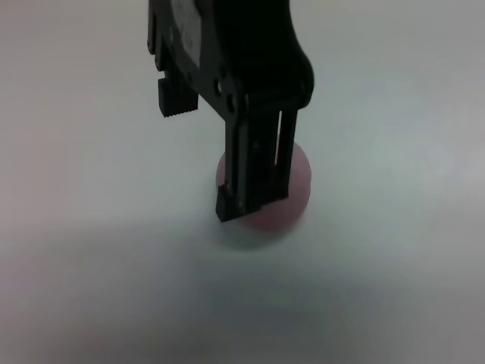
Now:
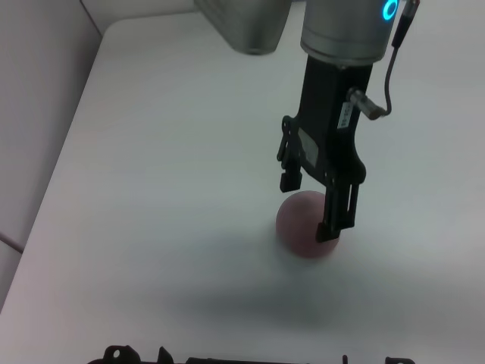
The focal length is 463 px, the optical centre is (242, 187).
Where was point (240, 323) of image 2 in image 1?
[187, 324]
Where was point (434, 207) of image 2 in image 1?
[442, 141]
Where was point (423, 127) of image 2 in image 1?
[423, 24]
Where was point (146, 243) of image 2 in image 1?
[46, 225]
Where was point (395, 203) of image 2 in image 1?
[388, 140]
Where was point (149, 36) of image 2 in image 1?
out of view
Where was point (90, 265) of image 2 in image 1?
out of view
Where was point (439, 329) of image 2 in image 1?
[453, 310]
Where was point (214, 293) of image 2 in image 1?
[148, 287]
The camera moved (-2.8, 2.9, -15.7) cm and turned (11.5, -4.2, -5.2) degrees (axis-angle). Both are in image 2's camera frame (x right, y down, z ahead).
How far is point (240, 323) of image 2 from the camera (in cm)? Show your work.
Same point in image 1: (187, 324)
Lens distortion: small
With the camera's turn undone = (187, 324) rotated by (-11.5, 4.2, 5.2) degrees = (201, 427)
Disparity in y = 427 - 323 = 104 px
Pixels from centre = 427 - 187 = 240 px
Depth = (focal length × move down - pixels from centre × move ahead) / disparity = (463 × 2.9 - 240 × (-15.7)) / 104 = (1342.7 - (-3768)) / 104 = 5110.7 / 104 = 49.1 cm
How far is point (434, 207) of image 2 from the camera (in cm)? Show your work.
Same point in image 1: (442, 141)
Lens distortion: small
With the camera's turn undone = (442, 141) rotated by (-11.5, 4.2, 5.2) degrees = (484, 255)
Disparity in x = 484 - 434 = 50 px
Pixels from centre = 484 - 242 = 242 px
Depth = (focal length × move right - pixels from centre × move ahead) / disparity = (463 × (-2.8) - 242 × (-15.7)) / 50 = (-1296.4 - (-3799.4)) / 50 = 2503 / 50 = 50.1 cm
